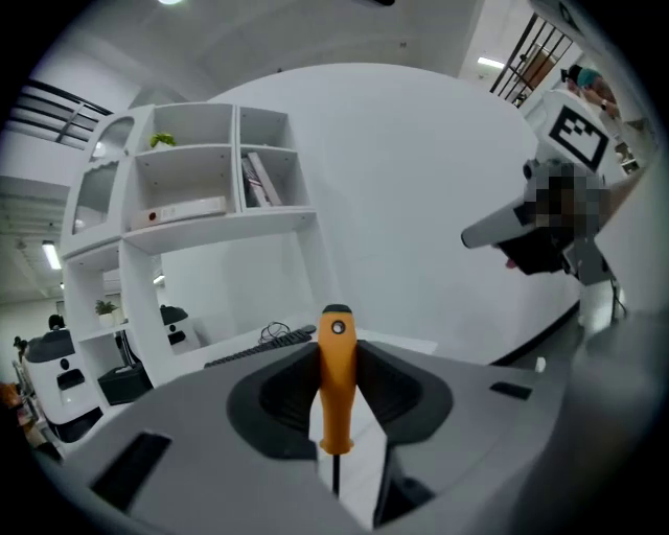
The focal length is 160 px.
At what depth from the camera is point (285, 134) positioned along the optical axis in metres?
0.690

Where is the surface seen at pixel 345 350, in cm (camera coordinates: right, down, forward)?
(0.7, 5.3, 9.2)

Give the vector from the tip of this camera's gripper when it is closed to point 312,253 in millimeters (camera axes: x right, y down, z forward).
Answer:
(-117, -120, 629)

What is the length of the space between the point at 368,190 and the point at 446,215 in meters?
0.447

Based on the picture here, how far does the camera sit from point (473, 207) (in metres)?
0.591

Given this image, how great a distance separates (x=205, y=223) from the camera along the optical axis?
1.355 feet

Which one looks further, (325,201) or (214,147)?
(325,201)

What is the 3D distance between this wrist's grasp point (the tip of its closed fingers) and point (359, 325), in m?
0.834

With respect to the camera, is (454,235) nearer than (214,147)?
No

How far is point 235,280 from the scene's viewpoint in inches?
40.40

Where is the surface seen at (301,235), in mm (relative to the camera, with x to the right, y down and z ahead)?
(-171, -163, 788)

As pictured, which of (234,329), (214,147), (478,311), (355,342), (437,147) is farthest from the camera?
(234,329)

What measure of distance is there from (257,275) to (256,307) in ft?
0.754

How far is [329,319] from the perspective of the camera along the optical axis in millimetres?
101

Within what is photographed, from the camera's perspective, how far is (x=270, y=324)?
2.238 ft

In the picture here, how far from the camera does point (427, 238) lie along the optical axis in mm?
779

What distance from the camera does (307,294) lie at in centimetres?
92.3

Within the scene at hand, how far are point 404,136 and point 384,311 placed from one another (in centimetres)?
105.4

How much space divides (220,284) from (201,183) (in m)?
0.769

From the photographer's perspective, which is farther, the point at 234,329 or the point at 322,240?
the point at 234,329

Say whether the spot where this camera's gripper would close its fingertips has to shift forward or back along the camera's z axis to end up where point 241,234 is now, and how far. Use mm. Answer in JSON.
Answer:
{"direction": "forward", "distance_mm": 507}

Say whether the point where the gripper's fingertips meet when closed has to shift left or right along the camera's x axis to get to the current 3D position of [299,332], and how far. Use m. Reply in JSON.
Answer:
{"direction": "left", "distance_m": 0.170}

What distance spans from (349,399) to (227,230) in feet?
2.138

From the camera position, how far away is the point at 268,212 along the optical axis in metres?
0.525

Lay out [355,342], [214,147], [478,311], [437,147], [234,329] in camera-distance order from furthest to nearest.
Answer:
[234,329], [478,311], [437,147], [214,147], [355,342]

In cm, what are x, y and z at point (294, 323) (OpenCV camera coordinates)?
(-20.7, 28.7, 76.3)

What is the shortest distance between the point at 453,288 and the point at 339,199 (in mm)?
830
